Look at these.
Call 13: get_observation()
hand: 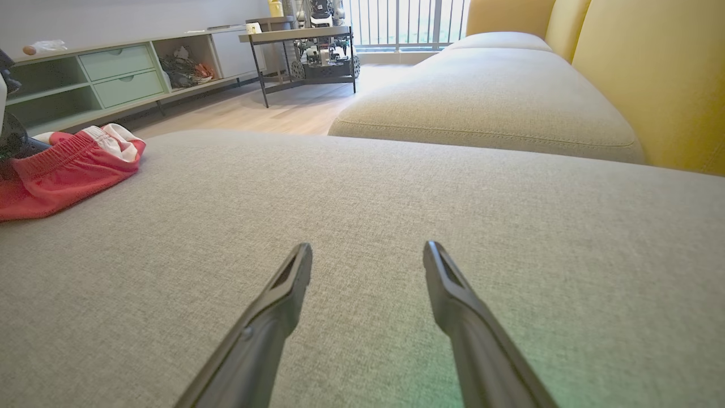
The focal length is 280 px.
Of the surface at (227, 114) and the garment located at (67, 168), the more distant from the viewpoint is the surface at (227, 114).
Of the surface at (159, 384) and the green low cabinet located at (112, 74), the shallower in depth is the surface at (159, 384).
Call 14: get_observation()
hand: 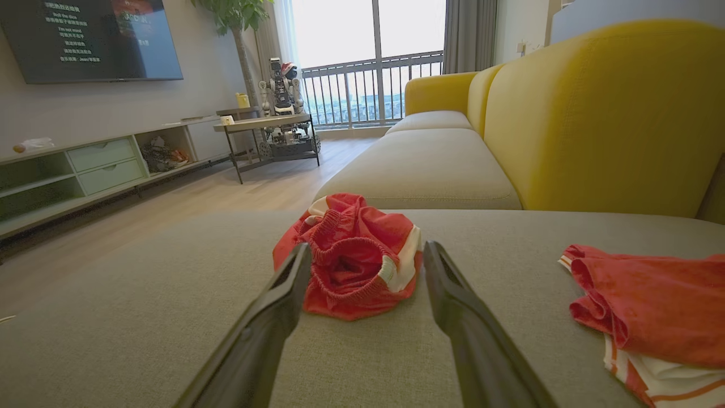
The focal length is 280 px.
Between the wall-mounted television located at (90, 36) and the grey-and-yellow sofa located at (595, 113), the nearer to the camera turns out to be the grey-and-yellow sofa.
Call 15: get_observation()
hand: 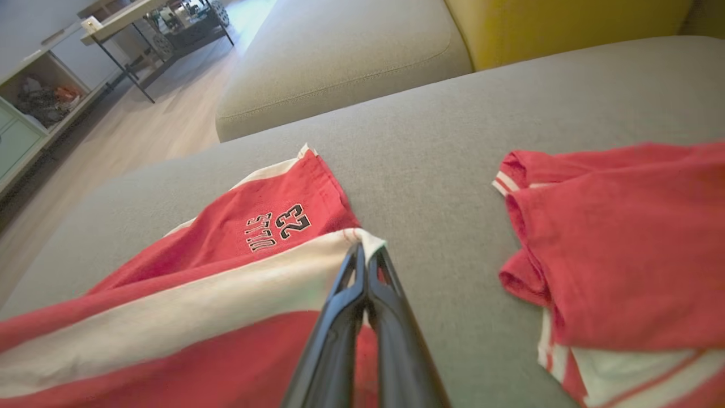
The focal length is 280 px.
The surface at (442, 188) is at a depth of 25.4 cm.
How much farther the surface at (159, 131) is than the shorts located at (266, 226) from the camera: 127.9 cm.
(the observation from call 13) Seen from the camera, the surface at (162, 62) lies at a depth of 203.5 cm.
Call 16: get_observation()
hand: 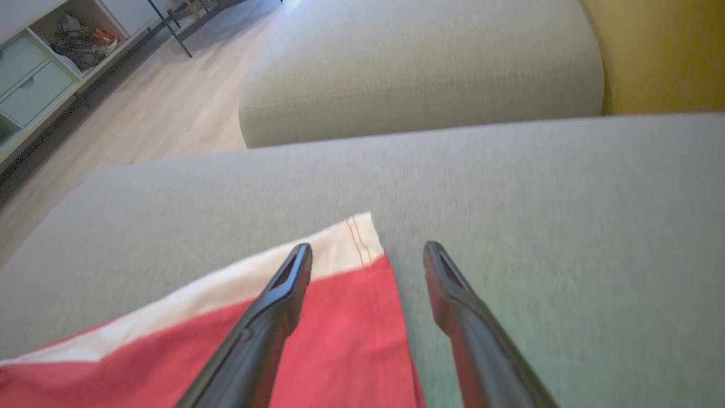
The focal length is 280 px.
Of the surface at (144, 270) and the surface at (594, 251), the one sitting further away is the surface at (144, 270).
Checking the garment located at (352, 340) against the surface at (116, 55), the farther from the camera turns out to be the surface at (116, 55).
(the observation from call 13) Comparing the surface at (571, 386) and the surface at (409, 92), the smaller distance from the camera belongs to the surface at (571, 386).
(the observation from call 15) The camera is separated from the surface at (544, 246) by 17.3 cm.
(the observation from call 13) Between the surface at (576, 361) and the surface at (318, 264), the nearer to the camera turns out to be the surface at (576, 361).
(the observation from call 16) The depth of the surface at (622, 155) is 18.6 cm.
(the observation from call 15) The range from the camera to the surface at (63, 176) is 164.3 cm.
